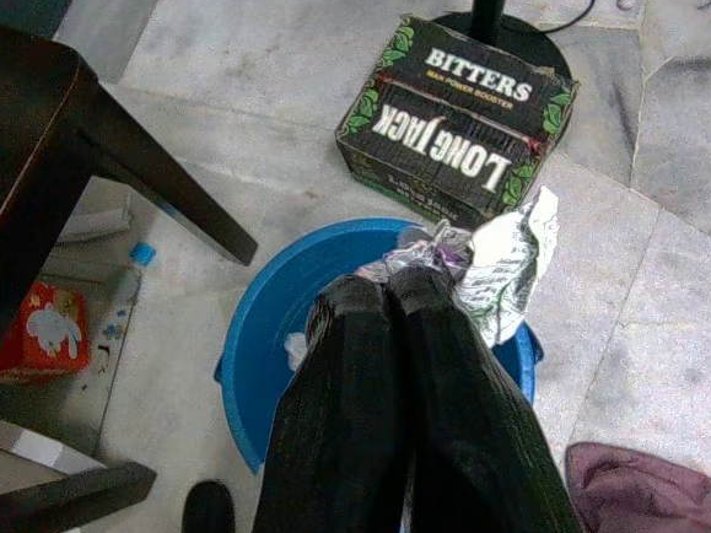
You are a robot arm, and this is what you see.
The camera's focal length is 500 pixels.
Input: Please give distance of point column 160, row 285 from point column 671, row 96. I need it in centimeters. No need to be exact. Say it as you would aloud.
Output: seventy-eight centimetres
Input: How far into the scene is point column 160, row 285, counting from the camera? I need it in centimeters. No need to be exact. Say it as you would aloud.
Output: seventy-two centimetres
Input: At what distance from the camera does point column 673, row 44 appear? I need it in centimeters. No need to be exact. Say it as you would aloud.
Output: seventy-four centimetres
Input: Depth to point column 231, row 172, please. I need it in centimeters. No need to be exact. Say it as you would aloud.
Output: seventy-six centimetres
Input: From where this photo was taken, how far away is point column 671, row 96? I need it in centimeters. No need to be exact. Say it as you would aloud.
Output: seventy-two centimetres
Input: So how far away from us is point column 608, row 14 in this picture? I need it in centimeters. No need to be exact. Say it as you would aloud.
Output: seventy-five centimetres
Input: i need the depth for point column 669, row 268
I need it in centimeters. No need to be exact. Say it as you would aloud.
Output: sixty-seven centimetres
